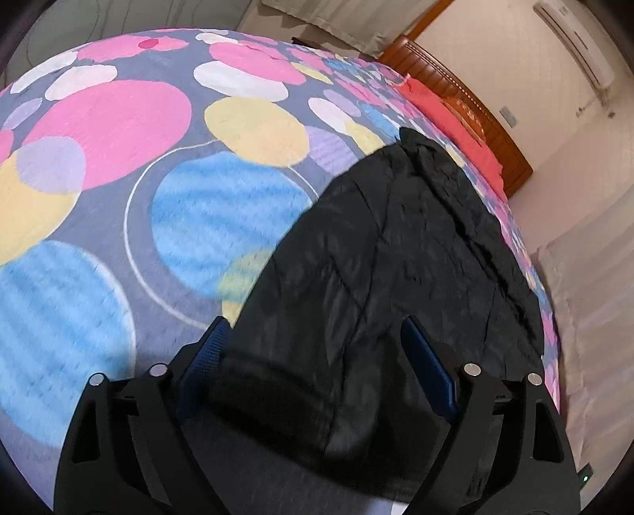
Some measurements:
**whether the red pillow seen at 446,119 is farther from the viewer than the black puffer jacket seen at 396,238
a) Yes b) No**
a) Yes

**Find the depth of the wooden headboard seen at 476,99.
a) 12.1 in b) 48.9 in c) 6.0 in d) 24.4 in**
b) 48.9 in

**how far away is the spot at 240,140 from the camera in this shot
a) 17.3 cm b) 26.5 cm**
a) 17.3 cm

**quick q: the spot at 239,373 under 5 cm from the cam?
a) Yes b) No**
b) No

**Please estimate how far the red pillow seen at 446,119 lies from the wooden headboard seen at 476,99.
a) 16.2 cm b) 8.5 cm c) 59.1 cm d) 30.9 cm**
c) 59.1 cm

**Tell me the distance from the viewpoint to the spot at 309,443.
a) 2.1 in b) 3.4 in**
b) 3.4 in

